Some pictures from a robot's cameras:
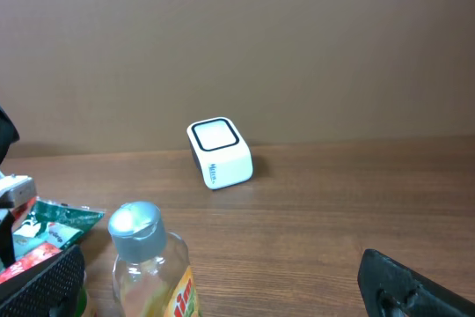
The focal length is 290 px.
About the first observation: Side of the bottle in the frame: left.
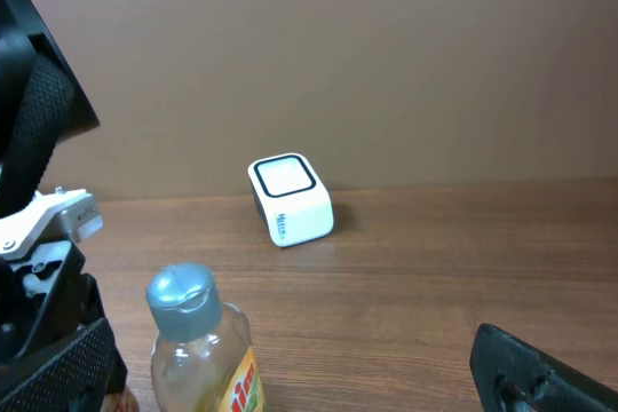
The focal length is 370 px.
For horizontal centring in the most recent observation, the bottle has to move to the right.
